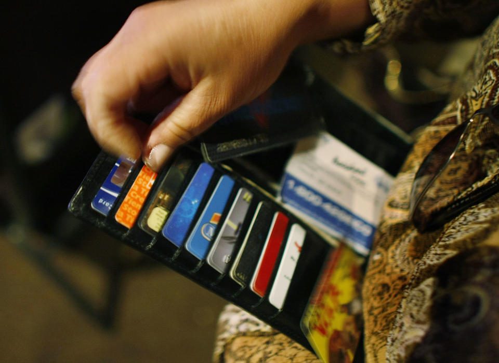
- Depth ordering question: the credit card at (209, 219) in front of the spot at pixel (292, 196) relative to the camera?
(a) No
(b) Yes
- b
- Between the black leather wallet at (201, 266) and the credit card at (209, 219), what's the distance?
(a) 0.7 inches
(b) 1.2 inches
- b
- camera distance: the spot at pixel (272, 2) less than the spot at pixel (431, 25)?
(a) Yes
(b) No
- a
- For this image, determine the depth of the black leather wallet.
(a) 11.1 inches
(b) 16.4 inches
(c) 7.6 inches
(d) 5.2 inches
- a
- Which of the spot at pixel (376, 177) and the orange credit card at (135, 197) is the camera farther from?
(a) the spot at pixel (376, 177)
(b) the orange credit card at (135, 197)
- a
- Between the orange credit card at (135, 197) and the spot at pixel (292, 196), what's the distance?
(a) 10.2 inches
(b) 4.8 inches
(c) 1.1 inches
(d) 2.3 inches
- b
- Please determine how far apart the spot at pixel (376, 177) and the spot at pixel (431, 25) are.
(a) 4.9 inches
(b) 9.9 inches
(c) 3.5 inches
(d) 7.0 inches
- a
